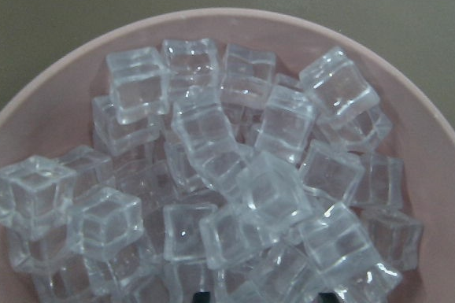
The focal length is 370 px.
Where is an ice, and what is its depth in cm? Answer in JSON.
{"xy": [139, 72], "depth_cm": 15.1}
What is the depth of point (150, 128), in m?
0.17
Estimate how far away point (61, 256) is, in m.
0.15
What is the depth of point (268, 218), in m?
0.15
